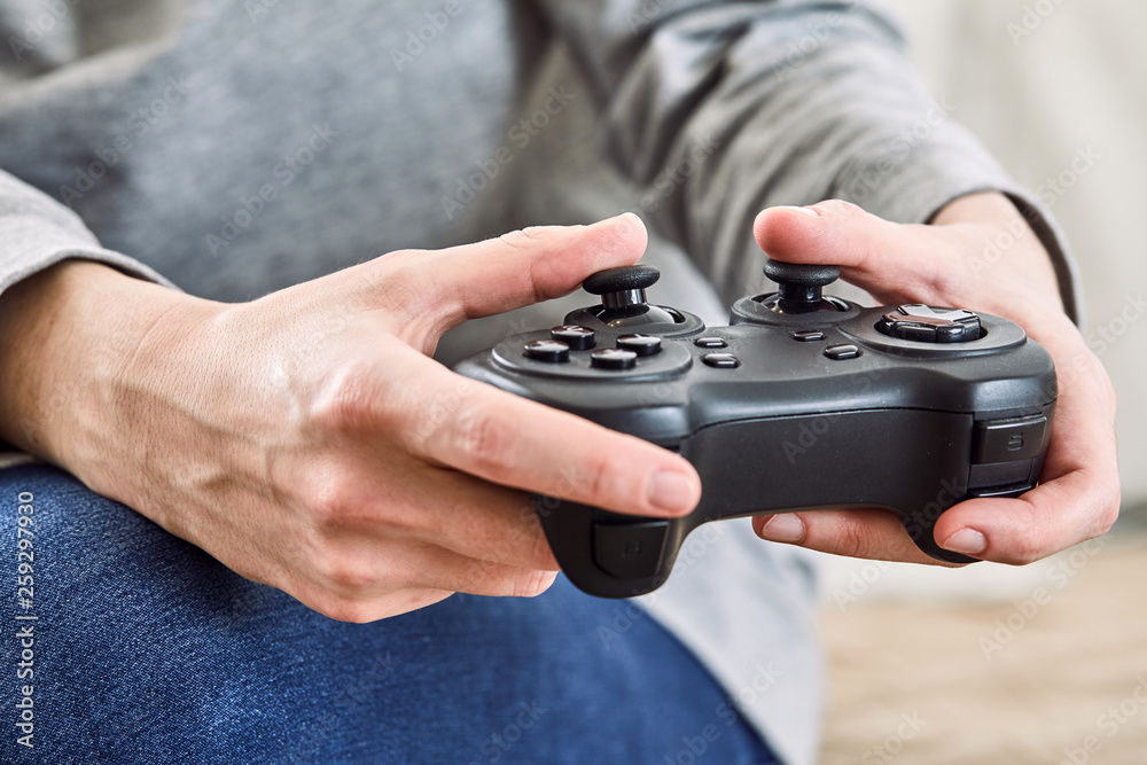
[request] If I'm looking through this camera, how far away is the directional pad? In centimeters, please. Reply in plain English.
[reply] The distance from the camera to the directional pad is 36.7 centimeters.
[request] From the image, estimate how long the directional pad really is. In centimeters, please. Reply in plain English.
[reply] The maximum extent of the directional pad is roughly 2.6 centimeters.
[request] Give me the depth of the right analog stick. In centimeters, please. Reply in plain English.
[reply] The right analog stick lies at roughly 39.0 centimeters from the camera.
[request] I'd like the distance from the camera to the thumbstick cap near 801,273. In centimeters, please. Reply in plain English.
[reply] Relative to the camera, the thumbstick cap near 801,273 sits at a depth of 38.5 centimeters.
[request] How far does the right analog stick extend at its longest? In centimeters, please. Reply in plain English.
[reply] Based on the photo, the length of the right analog stick is estimated at 1.9 centimeters.
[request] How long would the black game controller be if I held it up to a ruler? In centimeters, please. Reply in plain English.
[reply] The physical length of the black game controller comes to roughly 14.1 centimeters.
